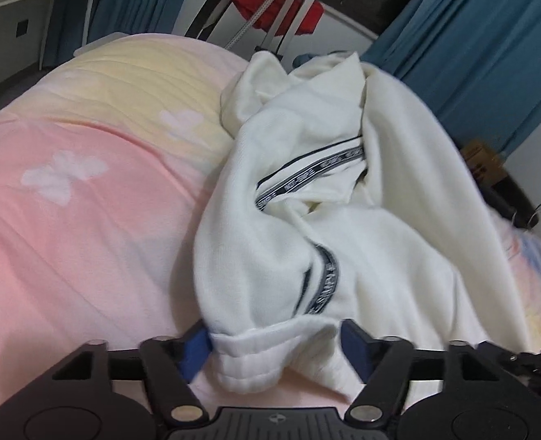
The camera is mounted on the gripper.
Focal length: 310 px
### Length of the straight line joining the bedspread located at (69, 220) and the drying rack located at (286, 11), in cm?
It's about 131 centimetres.

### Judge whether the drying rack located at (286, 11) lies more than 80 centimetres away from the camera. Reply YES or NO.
YES

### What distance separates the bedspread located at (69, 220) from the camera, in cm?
Roughly 19 centimetres from the viewpoint.

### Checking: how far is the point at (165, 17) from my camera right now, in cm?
Depth: 141 centimetres.

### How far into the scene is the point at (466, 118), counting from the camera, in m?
About 1.71 metres from the camera.

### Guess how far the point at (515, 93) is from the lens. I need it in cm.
Looks like 150 centimetres.

